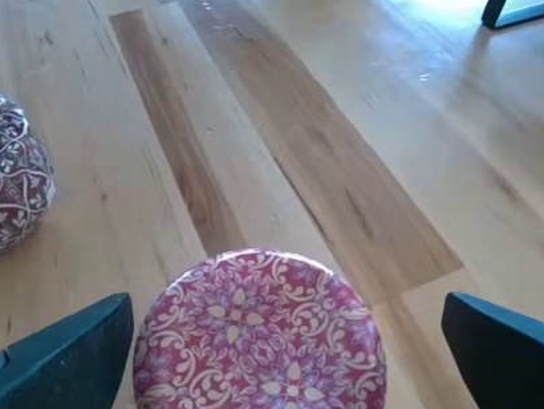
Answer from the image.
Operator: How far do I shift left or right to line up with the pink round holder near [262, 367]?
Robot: left: 0.9 centimetres
